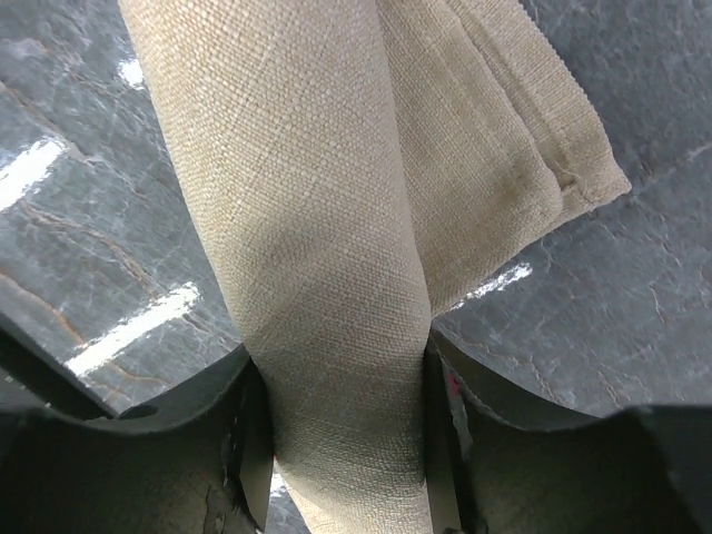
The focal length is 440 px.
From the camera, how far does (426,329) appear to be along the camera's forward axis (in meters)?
0.11

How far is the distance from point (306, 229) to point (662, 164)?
0.335 ft

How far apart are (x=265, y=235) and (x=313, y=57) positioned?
0.04m

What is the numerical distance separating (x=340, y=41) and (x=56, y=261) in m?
0.13

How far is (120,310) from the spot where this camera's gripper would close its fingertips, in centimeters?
8.4

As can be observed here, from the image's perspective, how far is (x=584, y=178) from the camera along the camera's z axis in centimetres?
11.7

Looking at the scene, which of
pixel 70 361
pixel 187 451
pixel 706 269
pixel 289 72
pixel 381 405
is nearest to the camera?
pixel 187 451

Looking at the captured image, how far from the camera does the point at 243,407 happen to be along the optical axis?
3.49 inches

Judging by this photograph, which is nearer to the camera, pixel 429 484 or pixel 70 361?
pixel 429 484

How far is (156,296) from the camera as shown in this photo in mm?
154

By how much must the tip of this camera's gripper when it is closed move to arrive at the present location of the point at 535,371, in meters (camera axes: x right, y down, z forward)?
(0.068, 0.017, 0.009)

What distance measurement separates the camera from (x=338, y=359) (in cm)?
10.1

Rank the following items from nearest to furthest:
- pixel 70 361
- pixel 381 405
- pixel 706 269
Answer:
1. pixel 381 405
2. pixel 706 269
3. pixel 70 361

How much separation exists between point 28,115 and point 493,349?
0.543ft

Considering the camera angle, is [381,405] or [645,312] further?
[645,312]

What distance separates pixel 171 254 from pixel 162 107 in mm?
66

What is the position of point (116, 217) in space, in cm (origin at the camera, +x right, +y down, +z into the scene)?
(-7.7, -1.6, 14.0)

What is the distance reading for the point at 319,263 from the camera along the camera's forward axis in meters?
0.09

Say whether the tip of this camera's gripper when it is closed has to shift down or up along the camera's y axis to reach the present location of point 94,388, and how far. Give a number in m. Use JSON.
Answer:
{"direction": "down", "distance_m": 0.029}

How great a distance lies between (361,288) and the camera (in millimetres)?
97

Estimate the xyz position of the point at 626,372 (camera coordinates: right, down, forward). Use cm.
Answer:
(9.8, 3.7, 15.5)

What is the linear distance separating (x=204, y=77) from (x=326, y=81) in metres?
0.02

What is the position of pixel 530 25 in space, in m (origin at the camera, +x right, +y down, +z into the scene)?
(0.043, -0.059, 0.105)

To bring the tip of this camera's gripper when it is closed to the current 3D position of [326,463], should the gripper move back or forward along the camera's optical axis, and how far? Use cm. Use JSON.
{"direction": "back", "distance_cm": 3.8}

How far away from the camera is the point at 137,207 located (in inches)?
5.43

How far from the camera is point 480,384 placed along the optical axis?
88 millimetres
